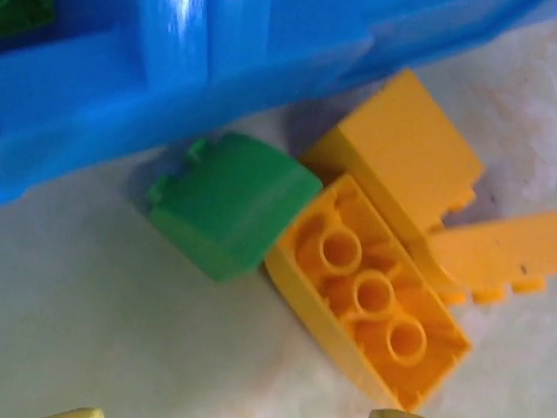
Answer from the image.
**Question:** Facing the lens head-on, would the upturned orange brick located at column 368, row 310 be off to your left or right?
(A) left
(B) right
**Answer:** A

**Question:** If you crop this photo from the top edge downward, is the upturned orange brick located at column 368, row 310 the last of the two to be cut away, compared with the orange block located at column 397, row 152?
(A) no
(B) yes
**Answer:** B

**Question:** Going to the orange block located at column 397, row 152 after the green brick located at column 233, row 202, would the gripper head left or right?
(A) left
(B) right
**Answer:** B

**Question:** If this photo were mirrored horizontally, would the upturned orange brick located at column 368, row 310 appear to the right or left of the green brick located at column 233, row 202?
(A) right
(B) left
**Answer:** B

